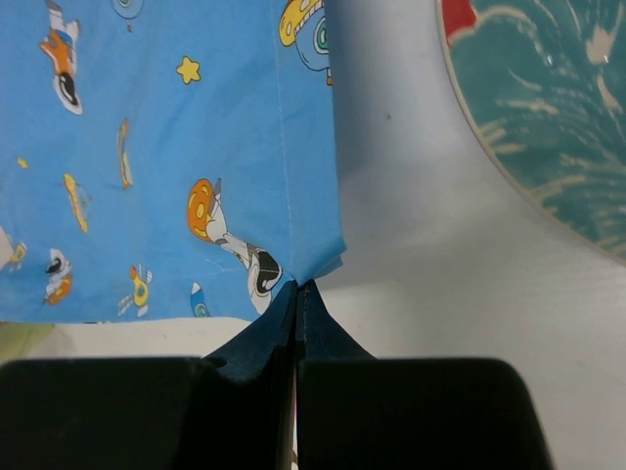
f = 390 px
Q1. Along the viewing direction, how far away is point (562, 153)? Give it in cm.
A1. 13.7

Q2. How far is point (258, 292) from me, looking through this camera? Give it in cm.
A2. 22.3

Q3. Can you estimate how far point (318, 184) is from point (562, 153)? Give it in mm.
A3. 92

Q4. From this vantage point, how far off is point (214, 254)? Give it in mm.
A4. 243

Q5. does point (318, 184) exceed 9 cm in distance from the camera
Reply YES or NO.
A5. YES

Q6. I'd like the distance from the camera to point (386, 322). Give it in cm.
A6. 22.9

